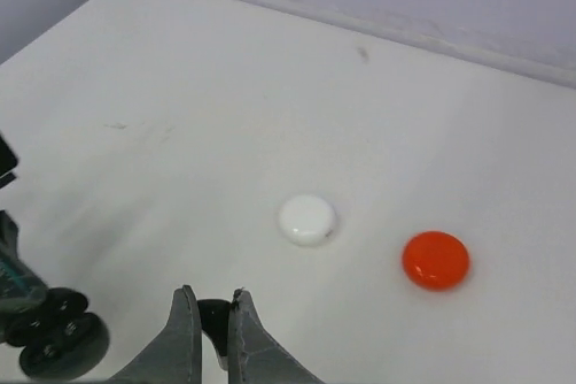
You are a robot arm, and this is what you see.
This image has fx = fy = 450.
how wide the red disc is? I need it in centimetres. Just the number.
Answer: 4.7
